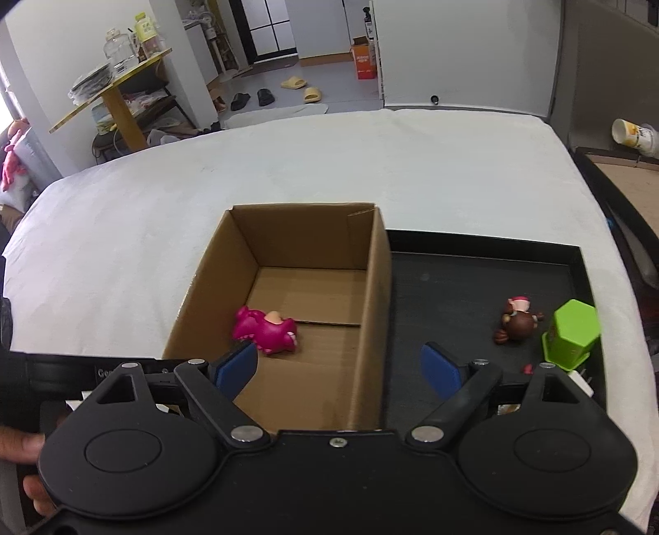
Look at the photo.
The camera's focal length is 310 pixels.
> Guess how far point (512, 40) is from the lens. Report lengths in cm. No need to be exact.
Looks like 94 centimetres.
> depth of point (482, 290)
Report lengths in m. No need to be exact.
0.30 metres from the camera.
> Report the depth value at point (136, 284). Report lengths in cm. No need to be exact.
41 centimetres or so.
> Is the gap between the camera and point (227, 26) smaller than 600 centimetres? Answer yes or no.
yes
